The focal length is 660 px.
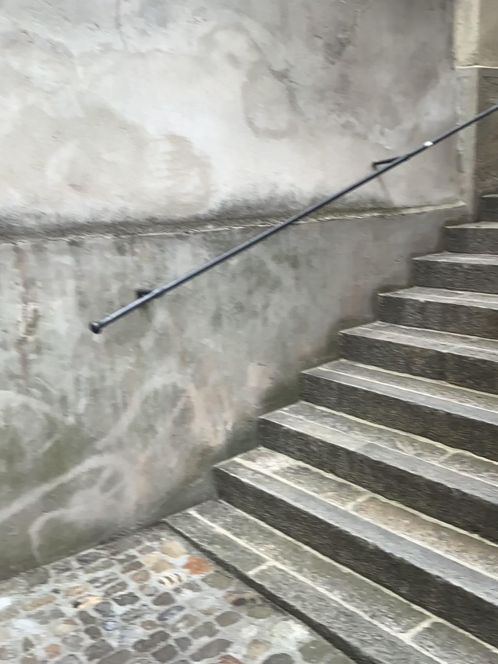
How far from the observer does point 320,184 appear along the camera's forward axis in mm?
3547

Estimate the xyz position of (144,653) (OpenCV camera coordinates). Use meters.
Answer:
(-0.34, 1.04, 2.12)

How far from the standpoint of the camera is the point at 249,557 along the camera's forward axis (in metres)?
2.58

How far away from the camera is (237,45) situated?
3.19m

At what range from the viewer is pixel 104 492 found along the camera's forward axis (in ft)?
9.27

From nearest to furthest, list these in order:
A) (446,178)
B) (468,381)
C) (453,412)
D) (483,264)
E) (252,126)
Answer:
(453,412), (468,381), (252,126), (483,264), (446,178)

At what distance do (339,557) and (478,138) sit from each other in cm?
294

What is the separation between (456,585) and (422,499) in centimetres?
44

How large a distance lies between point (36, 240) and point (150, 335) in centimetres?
64

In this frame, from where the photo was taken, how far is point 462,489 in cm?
241

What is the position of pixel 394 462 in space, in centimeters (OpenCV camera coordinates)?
(58, 52, 263)

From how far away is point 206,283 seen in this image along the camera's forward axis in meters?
3.09

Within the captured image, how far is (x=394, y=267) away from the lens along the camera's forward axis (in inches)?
152

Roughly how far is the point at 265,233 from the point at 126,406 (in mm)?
1101

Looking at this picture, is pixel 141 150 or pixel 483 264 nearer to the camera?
pixel 141 150

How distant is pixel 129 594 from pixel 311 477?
2.96 ft

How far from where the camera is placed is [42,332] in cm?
261

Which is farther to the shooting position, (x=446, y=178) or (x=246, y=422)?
(x=446, y=178)

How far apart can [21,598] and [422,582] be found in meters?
1.43

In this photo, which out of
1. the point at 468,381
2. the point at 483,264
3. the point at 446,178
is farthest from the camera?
the point at 446,178

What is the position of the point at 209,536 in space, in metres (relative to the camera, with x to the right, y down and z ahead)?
(-0.17, 0.86, 2.76)

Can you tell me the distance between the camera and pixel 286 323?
11.2ft

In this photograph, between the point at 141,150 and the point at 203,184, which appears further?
the point at 203,184
